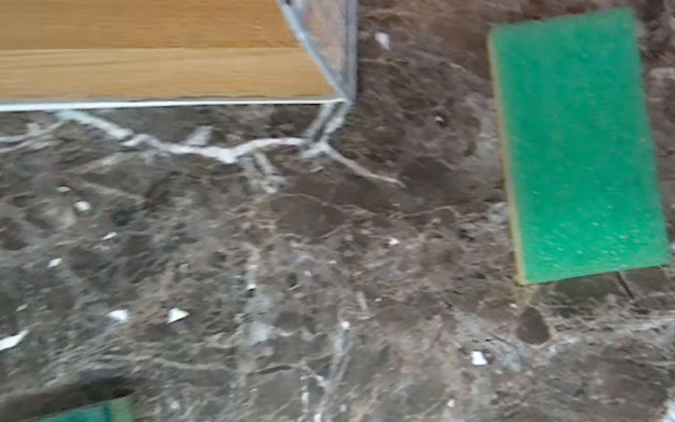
Q1. Compare pixel (x=503, y=313) with pixel (x=93, y=249): which one is closer to the camera?
A1. Pixel (x=503, y=313).

Q2. How far does pixel (x=307, y=153) lie from the point of view of this shot, in centimetres? Roughly is fine.
A2. Roughly 31 cm.

Q3. Given 50 cm, is pixel (x=142, y=134) nearer the camera than that? Yes or no?
A3. Yes.

Q4. Is it more than 40 cm from the camera to pixel (x=395, y=357)? Yes or no?
A4. No.

Q5. Estimate depth: pixel (x=323, y=414). (in centimetres) Roughly is fine.
A5. Roughly 29 cm.

Q6. Looking at this photo, what's the depth of pixel (x=220, y=352), in centimetres? Roughly is fine.
A6. Roughly 30 cm.

